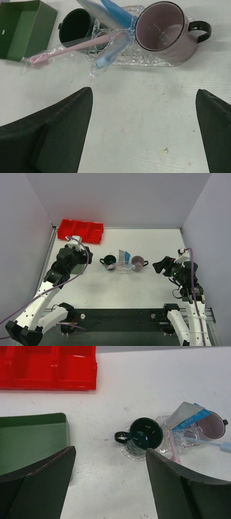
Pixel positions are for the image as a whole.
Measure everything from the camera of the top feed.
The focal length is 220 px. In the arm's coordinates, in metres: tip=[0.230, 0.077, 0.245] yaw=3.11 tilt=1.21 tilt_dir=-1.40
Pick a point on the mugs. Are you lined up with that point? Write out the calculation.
Mugs: pixel (162, 34)
Spot straight below the gripper: (214, 115)
Offset right in the picture ≈ -0.084 m
Offset up in the picture ≈ 0.159 m
Picture right, in the arm's axes = (cos(yaw), sin(yaw)) = (cos(3.11), sin(3.11)) = (-1.000, 0.032)
Picture up, in the arm's axes = (-sin(yaw), cos(yaw)) = (-0.032, -1.000)
Move = offset right * picture right + offset up * picture up = -0.084 * (-1.000, 0.032) + 0.159 * (-0.032, -1.000) = (0.079, -0.162) m
Target = tip + move = (0.230, 0.077) + (0.079, -0.162) = (0.309, -0.085) m
Length of the move = sqrt(0.079^2 + (-0.162)^2) = 0.180 m
Lined up (within 0.02 m)? 0.180 >= 0.02, so no
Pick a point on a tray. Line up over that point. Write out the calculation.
Tray: pixel (137, 63)
Spot straight below the gripper: (214, 115)
Offset right in the picture ≈ -0.149 m
Offset up in the picture ≈ 0.112 m
Picture right, in the arm's axes = (cos(yaw), sin(yaw)) = (cos(3.11), sin(3.11)) = (-1.000, 0.032)
Picture up, in the arm's axes = (-sin(yaw), cos(yaw)) = (-0.032, -1.000)
Move = offset right * picture right + offset up * picture up = -0.149 * (-1.000, 0.032) + 0.112 * (-0.032, -1.000) = (0.145, -0.117) m
Target = tip + move = (0.230, 0.077) + (0.145, -0.117) = (0.375, -0.040) m
Length of the move = sqrt(0.145^2 + (-0.117)^2) = 0.186 m
Lined up already (within 0.02 m)? 0.186 >= 0.02, so no
